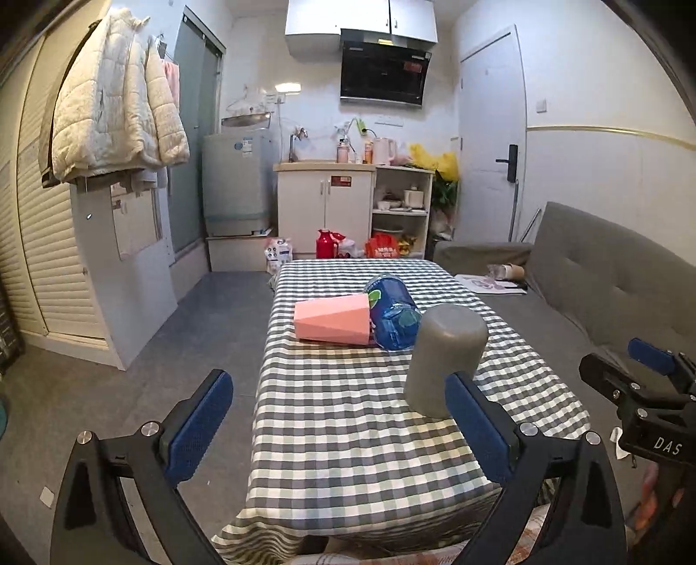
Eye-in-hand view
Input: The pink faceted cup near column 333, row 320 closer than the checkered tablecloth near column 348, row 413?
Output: No
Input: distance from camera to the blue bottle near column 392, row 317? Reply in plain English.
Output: About 12.8 inches from the camera.
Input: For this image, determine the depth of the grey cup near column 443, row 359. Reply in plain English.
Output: It's about 8.5 inches away.
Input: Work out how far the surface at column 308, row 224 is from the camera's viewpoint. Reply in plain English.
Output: Looks like 77.5 inches.
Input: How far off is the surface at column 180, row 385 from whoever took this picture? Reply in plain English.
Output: Around 35.5 inches.
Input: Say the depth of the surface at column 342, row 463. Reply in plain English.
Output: Somewhere near 7.9 inches.
